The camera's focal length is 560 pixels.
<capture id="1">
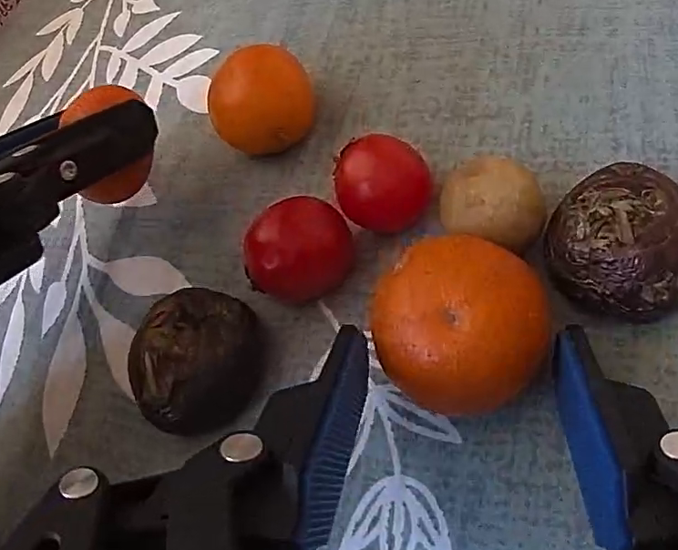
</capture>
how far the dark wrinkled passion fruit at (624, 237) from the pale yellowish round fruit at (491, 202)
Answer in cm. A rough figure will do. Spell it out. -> Three centimetres.
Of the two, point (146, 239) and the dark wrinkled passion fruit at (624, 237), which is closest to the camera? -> The dark wrinkled passion fruit at (624, 237).
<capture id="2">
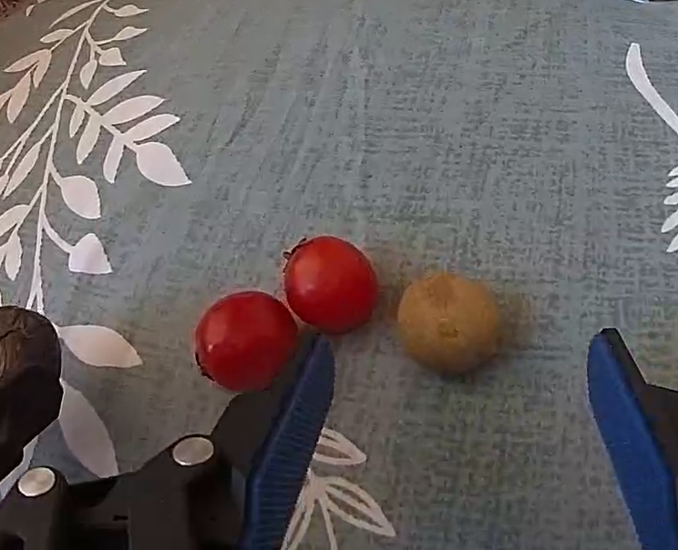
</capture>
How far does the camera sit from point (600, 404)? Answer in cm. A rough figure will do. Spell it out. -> Ten centimetres.
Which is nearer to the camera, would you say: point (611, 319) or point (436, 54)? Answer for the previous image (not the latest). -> Point (611, 319).
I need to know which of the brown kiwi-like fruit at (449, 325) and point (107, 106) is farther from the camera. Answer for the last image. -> Point (107, 106).
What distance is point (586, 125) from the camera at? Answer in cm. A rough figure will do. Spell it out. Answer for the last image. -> Eighteen centimetres.
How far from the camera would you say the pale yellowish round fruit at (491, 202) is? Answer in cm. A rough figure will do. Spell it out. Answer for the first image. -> Thirteen centimetres.
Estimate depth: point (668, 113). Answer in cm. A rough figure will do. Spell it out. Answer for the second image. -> Seventeen centimetres.
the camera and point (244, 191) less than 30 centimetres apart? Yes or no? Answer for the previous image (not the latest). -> Yes.
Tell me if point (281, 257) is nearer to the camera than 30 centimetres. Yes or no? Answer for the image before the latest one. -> Yes.
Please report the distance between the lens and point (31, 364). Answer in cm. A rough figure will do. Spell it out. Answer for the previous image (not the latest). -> Nineteen centimetres.
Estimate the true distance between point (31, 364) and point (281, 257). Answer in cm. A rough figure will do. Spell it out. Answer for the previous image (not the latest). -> Twelve centimetres.
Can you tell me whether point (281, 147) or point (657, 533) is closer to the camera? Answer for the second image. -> Point (657, 533).
